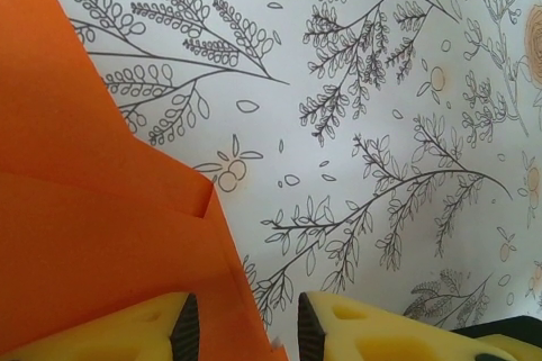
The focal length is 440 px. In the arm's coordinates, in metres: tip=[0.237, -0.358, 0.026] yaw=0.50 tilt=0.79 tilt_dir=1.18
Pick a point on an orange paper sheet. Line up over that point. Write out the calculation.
Orange paper sheet: at (29, 222)
Going straight down, the gripper lands at: (226, 300)
Error right in the picture ≈ -0.041 m
Error up in the picture ≈ 0.023 m
Picture right, in the arm's axes = (cos(yaw), sin(yaw)) = (cos(0.50), sin(0.50)) = (0.878, 0.479)
Picture up, in the arm's axes = (-sin(yaw), cos(yaw)) = (-0.479, 0.878)
Move = error right × picture right + error up × picture up = -0.041 × (0.878, 0.479) + 0.023 × (-0.479, 0.878) = (-0.047, 0.001) m
Goal = tip + move = (0.237, -0.358) + (-0.047, 0.001) = (0.190, -0.357) m
Length of the move = √((-0.047)² + 0.001²) = 0.047 m
Lined up already (within 0.02 m)? 0.047 ≥ 0.02, so no
